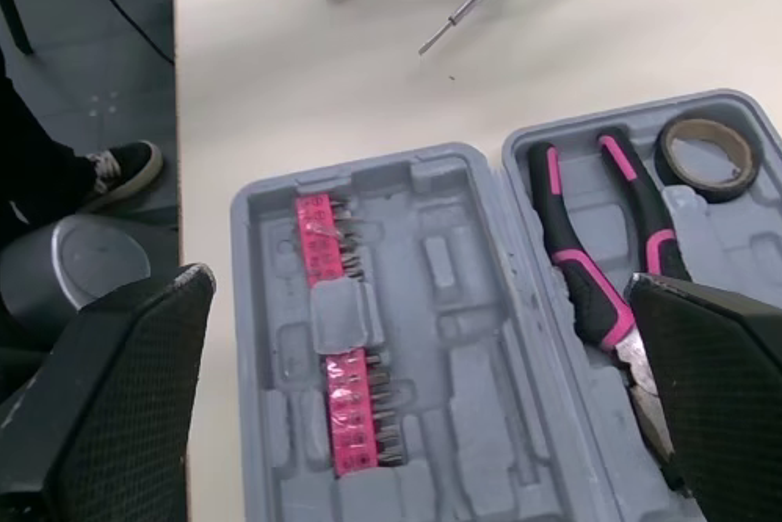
### How wide does the tape roll measure? Round it. Write numbers in words.
Four centimetres

### Estimate the distance from the camera to the tape roll. Round it. Write numbers in words.
Twenty-six centimetres

